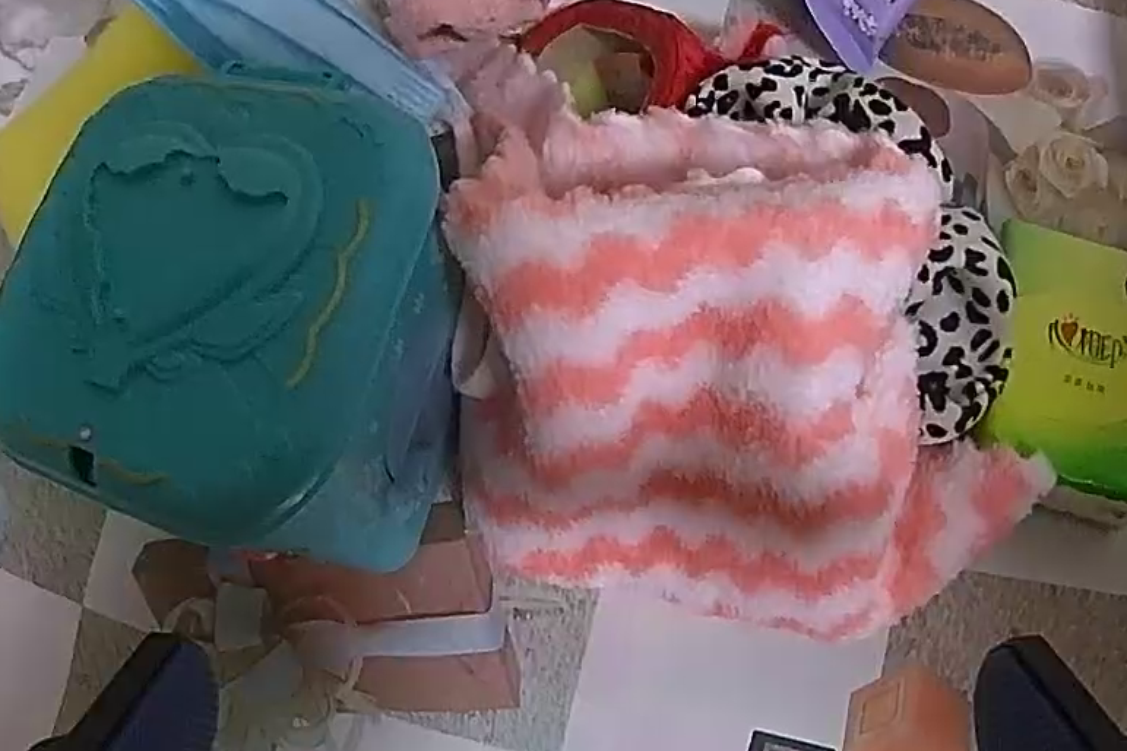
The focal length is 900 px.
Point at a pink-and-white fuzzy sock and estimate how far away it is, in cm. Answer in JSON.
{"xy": [712, 377], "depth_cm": 14.8}
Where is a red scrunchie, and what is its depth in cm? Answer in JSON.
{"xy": [645, 29], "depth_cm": 20.6}
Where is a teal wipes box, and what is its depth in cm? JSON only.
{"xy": [215, 319], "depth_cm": 13.2}
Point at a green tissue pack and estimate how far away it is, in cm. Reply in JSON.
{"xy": [1092, 377], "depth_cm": 17.8}
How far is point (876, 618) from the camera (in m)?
0.173
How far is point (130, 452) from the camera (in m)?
0.129
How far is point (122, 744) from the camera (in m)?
0.079
